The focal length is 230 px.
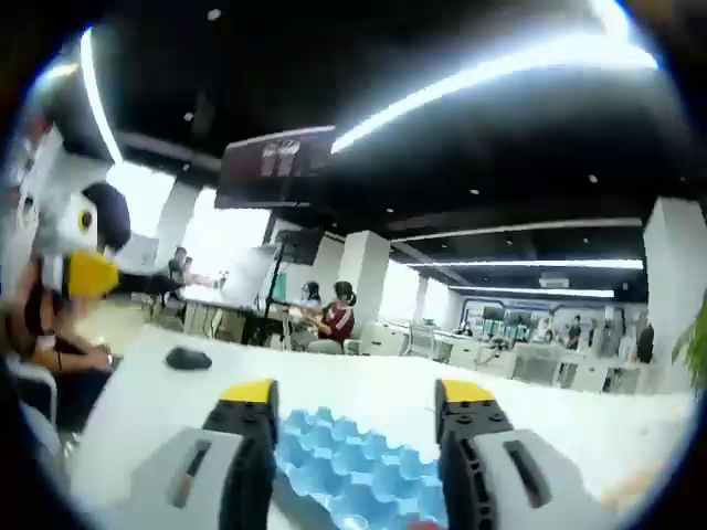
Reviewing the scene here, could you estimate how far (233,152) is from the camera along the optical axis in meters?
0.886

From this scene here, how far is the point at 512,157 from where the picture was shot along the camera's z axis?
1.923 metres

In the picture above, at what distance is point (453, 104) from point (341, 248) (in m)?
4.328

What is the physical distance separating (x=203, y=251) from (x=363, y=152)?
3371mm

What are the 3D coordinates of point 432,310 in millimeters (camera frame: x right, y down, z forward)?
(2026, 997, 5981)

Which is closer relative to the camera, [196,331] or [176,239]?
[196,331]

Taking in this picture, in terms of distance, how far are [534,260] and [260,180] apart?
207.07 inches

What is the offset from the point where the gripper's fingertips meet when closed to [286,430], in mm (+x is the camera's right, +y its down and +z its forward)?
(-92, 123, 86)

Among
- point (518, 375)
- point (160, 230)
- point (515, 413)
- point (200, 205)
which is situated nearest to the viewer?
point (515, 413)

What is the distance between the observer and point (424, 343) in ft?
9.541

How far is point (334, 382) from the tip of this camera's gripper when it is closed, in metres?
0.455

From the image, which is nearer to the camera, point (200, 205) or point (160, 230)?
point (160, 230)

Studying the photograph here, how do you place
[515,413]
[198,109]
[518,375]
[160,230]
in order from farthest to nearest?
[160,230]
[198,109]
[518,375]
[515,413]

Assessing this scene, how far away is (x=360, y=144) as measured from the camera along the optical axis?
2.361 meters

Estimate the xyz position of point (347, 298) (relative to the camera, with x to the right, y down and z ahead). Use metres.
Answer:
(-0.105, 0.273, 2.542)

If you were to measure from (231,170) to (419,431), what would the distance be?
1.165m

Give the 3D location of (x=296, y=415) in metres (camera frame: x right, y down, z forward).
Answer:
(-0.076, 0.179, 0.247)

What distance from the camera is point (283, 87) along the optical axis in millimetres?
1598

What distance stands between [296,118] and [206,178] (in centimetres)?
241.7

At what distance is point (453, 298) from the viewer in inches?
242.71

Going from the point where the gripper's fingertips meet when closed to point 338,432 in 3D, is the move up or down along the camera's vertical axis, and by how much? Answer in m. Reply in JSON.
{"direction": "down", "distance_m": 0.136}

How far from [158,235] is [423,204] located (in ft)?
15.531

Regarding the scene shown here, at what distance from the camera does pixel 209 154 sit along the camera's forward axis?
8.600ft

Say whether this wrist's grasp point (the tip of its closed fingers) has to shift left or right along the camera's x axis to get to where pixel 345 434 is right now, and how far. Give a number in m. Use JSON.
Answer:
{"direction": "left", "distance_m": 0.025}

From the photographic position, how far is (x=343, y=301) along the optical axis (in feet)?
8.248

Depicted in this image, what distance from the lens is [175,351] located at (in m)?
0.306

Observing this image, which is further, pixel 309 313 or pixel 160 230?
pixel 160 230
